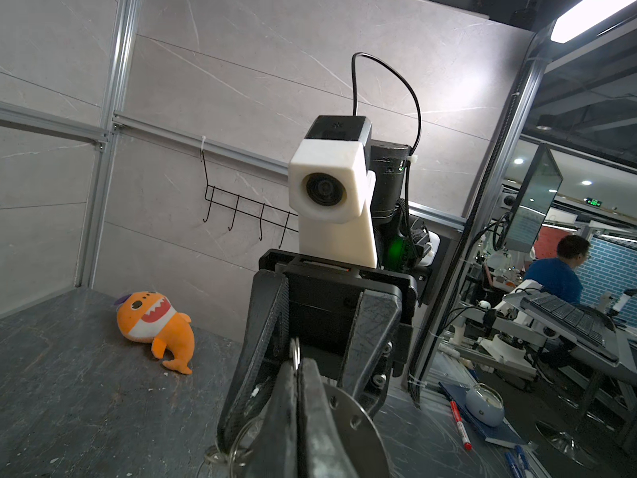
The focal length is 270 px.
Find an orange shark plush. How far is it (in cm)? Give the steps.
Pixel: (149, 319)
Edge pixels: (120, 298), (193, 352)
Size in the image = sqrt((193 - 120)^2 + (352 - 298)^2) = 91 px
Real size: about 21.2 cm
Depth = focal length * real size / size in the image = 270 * 21.2 / 91 = 62.9 cm
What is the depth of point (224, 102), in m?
0.736
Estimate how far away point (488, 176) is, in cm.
66.8
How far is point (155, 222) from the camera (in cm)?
80.0
